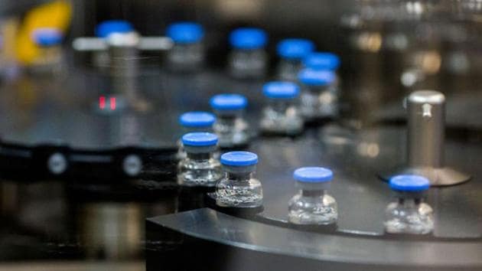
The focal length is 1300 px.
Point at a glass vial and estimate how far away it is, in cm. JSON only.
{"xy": [409, 207], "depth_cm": 68.1}
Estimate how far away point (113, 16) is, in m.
0.960
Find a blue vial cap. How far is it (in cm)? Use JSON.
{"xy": [313, 174], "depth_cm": 69.5}
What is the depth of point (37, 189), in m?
0.848
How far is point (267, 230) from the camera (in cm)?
68.0
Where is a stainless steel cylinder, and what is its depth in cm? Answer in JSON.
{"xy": [428, 141], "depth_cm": 75.8}
